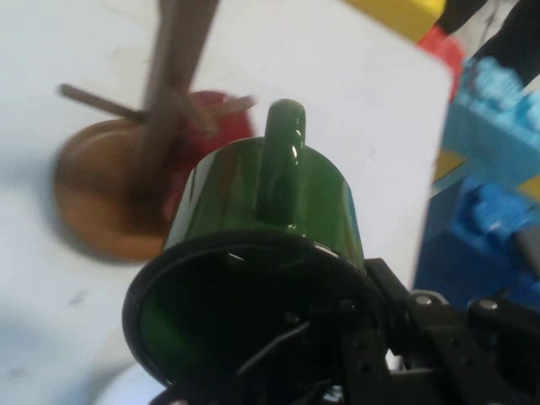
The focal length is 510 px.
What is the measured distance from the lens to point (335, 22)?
27.62 inches

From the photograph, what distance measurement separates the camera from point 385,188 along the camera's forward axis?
0.617 m

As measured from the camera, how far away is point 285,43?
2.132 feet

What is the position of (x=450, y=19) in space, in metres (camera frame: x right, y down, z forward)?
(0.413, -0.421, 1.189)

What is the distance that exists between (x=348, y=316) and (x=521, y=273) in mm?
969

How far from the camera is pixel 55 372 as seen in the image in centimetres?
40.9

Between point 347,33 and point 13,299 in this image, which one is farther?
point 347,33

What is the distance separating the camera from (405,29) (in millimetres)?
1040

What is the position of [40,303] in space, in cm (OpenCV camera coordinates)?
(-19.0, 8.4, 42.4)

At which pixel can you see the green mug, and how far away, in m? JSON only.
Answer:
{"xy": [270, 219], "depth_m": 0.140}

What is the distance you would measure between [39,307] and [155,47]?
244 millimetres

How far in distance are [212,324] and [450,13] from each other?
117.5cm

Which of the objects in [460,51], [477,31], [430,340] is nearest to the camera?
[430,340]

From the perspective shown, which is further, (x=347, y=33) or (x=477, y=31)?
(x=477, y=31)

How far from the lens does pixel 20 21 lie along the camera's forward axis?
0.520 meters

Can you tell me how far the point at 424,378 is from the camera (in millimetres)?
108

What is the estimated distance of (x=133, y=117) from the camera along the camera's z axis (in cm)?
35.8

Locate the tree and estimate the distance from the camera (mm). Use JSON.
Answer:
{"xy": [173, 101], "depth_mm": 337}

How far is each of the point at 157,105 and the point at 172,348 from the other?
0.204 metres
